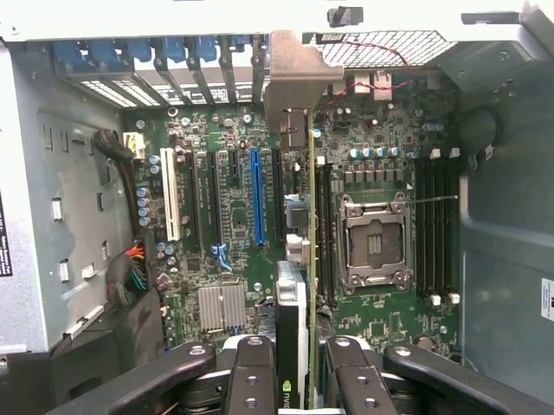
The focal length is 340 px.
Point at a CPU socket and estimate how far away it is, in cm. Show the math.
Pixel: (374, 229)
Endpoints: (373, 203), (377, 286)
Size in the image = sqrt((377 - 373)^2 + (286 - 203)^2) = 83 px
True size ≈ 8.4 cm
Distance from the camera = focal length * true size / size in the image = 340 * 8.4 / 83 = 34.4 cm
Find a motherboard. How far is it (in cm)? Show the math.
Pixel: (223, 199)
Endpoints: (140, 215), (456, 215)
Size in the image = 456 - 140 = 316 px
True size ≈ 31.5 cm
Distance from the camera = focal length * true size / size in the image = 340 * 31.5 / 316 = 33.9 cm
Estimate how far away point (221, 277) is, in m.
0.34
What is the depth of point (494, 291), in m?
0.31
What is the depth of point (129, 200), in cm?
31.8
